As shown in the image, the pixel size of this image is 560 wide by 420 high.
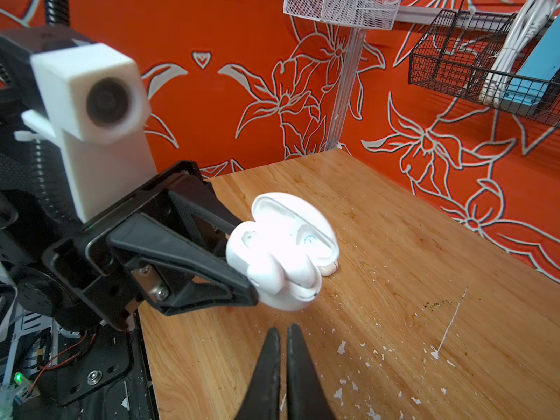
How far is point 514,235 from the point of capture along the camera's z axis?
544 mm

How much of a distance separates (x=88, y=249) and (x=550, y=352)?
605 mm

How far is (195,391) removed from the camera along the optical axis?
0.287 metres

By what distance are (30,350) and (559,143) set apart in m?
0.917

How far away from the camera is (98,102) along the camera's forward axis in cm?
10.0

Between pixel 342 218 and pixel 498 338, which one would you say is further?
pixel 342 218

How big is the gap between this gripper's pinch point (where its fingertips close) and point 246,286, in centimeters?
2.8

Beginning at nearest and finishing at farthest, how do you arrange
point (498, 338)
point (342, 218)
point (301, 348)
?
point (301, 348)
point (498, 338)
point (342, 218)

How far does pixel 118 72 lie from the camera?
0.099m

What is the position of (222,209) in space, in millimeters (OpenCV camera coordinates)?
(-35, -1, 145)

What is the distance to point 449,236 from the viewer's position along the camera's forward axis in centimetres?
55.5

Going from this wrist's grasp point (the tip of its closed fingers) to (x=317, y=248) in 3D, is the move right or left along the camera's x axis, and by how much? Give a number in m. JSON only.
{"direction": "right", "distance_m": 0.018}

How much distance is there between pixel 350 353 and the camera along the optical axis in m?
0.338

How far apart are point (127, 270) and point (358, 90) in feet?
2.748

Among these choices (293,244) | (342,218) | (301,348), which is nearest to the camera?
(301,348)

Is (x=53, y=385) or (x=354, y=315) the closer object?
(x=53, y=385)

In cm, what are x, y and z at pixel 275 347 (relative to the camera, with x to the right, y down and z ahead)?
(-0.1, 4.3, 8.0)

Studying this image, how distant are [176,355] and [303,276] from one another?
0.962ft

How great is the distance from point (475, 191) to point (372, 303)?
428mm

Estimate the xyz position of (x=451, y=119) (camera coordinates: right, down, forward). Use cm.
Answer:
(43.6, -21.6, 58.4)

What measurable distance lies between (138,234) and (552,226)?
0.745 metres

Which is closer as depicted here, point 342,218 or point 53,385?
point 53,385

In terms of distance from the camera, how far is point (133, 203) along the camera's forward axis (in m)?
0.140

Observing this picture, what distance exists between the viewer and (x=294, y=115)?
29.83 inches

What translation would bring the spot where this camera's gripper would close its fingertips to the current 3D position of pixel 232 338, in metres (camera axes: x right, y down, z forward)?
(-0.067, 0.121, 0.241)

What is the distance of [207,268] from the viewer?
11.7 centimetres

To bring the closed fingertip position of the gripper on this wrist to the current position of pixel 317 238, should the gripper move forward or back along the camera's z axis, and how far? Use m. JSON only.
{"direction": "forward", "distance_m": 0.022}
